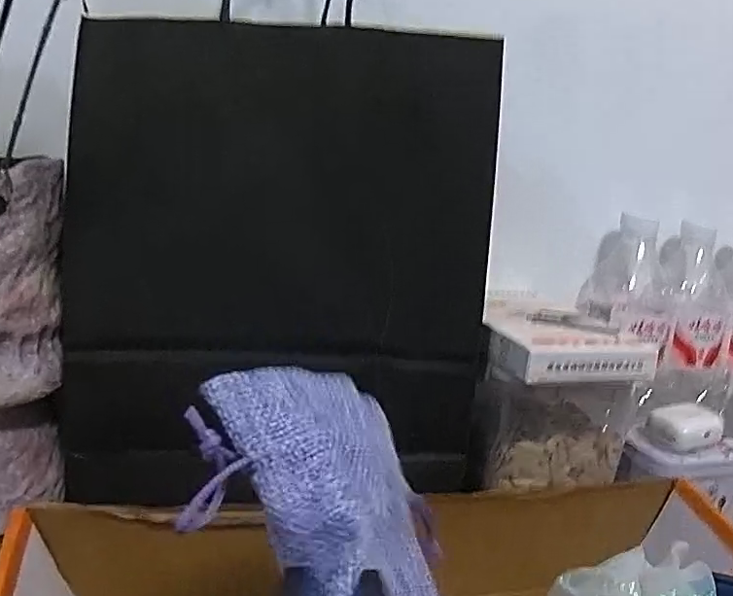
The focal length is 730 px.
Input: Need the farther of the point at x=350, y=327 and the point at x=453, y=23 from the camera. Tell me briefly.
Output: The point at x=453, y=23 sits farther back.
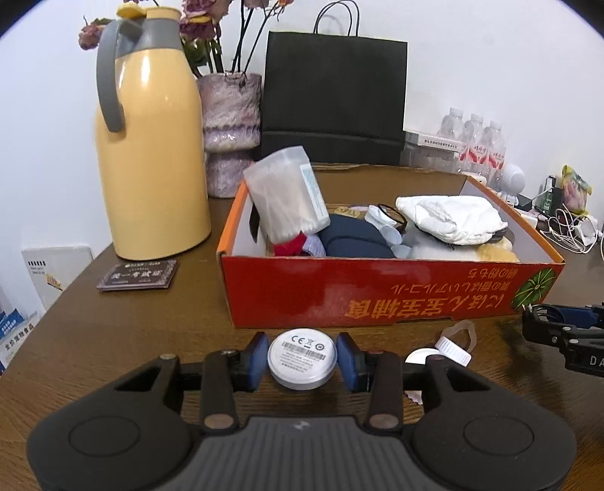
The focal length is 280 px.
Input: Need the farther of the point at x=164, y=201 and the point at x=332, y=88 from the camera. Tell me briefly.
Output: The point at x=332, y=88 sits farther back.
